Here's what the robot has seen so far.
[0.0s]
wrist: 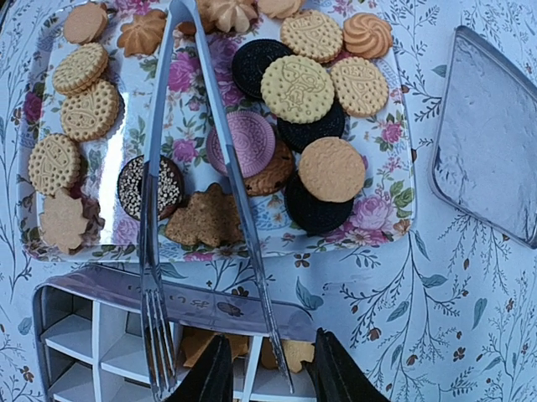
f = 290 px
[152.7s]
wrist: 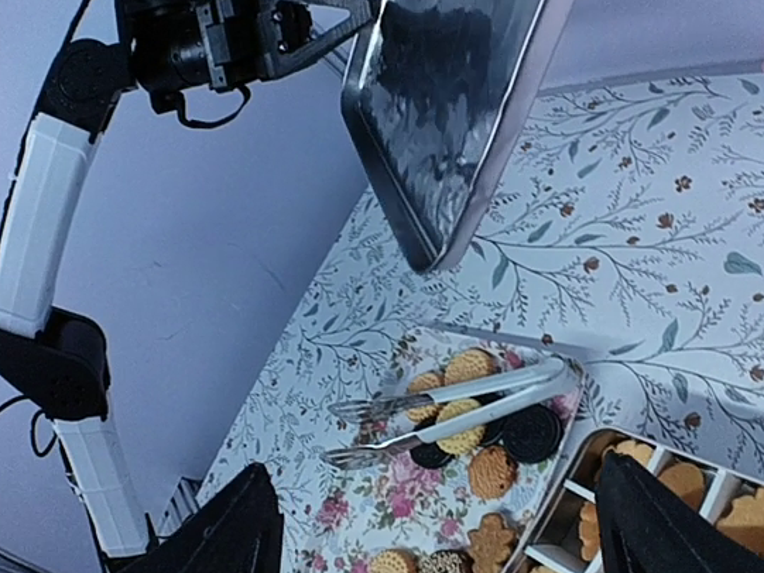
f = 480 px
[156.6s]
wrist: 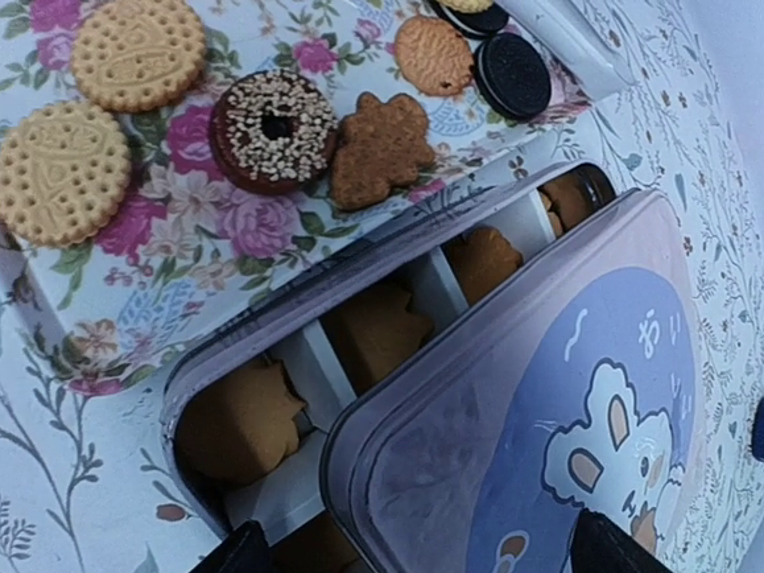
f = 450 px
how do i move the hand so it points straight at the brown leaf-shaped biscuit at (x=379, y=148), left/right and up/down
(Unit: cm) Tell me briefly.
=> That's 1.5 cm left and 7.5 cm up.
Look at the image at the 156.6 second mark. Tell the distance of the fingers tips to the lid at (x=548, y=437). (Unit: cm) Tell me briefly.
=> About 4.8 cm.
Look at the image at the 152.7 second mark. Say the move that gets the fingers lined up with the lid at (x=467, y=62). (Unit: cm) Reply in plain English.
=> 1.3 cm right and 7.3 cm up in the gripper's own frame.
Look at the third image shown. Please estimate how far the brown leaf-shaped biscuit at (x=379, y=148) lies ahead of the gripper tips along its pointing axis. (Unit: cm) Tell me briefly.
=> I'd say 10.7 cm.
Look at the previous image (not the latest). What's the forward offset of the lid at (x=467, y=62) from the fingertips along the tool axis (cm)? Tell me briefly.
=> 13.9 cm ahead.
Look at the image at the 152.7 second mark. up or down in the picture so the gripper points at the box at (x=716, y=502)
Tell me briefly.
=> Down, in its own frame.
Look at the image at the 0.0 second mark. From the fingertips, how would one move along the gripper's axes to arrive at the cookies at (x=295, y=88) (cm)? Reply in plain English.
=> 1.6 cm right, 7.8 cm up and 12.2 cm forward to reach the cookies at (x=295, y=88).
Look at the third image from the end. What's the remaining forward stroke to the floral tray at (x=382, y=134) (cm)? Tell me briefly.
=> Roughly 13.9 cm.
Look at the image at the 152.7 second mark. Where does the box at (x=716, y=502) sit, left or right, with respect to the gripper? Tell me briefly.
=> Right, as far as I can tell.
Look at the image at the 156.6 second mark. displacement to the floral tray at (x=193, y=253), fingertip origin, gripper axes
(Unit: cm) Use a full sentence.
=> Move the gripper 7.5 cm left, 4.8 cm up and 6.9 cm forward.
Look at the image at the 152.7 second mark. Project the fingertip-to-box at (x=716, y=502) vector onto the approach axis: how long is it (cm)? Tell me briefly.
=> About 5.6 cm along the axis.
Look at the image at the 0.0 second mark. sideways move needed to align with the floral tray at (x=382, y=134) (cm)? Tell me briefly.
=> Approximately 8.3 cm right.
